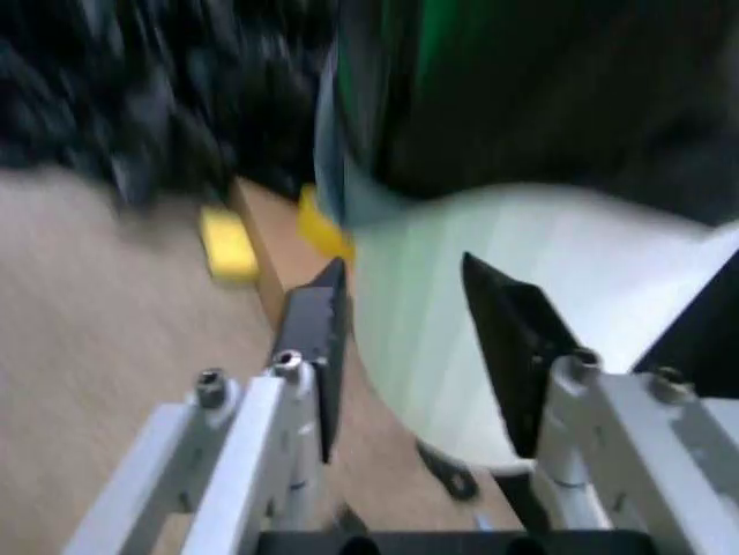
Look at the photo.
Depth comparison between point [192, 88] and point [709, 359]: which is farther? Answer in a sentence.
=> My answer is point [192, 88].
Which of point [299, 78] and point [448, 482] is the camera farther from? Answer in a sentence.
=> The more distant is point [299, 78].
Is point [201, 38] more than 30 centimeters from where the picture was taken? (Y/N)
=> Y
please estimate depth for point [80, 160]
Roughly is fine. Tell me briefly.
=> Close to 55 centimeters.
